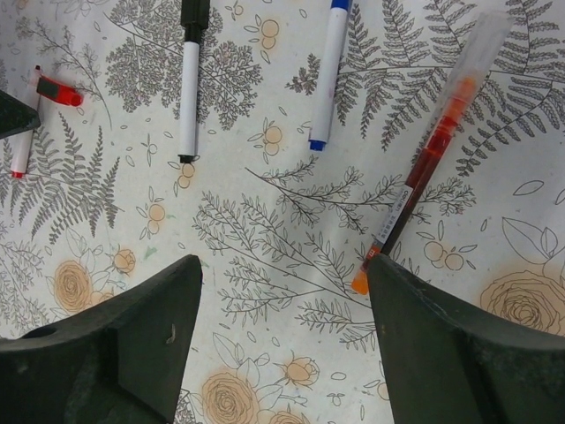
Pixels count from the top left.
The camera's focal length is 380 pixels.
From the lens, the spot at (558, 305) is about 16.5 cm away.
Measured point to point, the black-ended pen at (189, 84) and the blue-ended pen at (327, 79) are 8.5 cm apart.
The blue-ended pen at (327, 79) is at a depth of 19.4 cm.
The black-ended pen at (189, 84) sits 22.7 cm from the camera.
